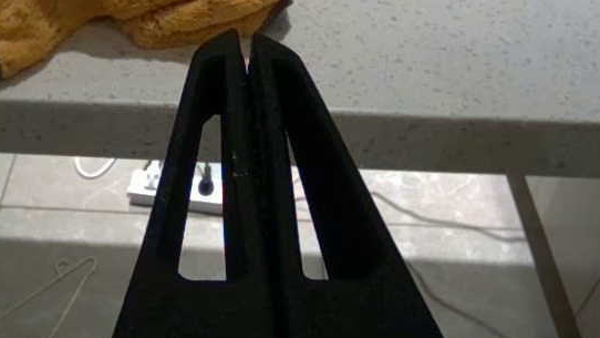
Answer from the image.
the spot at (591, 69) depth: 38.6 centimetres
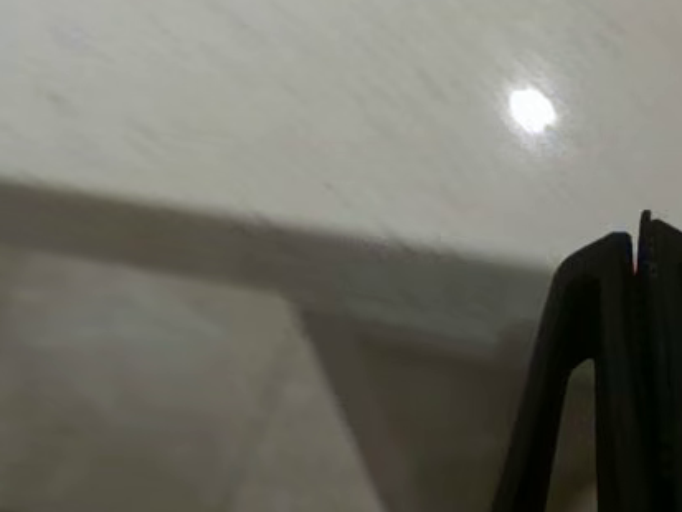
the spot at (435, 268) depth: 29.6 centimetres
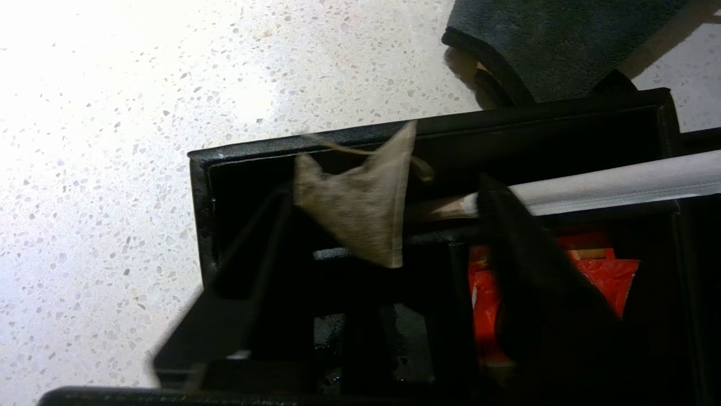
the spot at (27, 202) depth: 20.7 centimetres
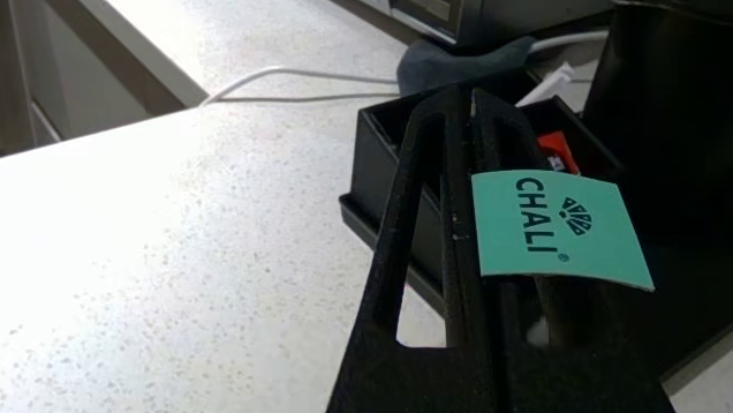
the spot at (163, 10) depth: 80.8 centimetres
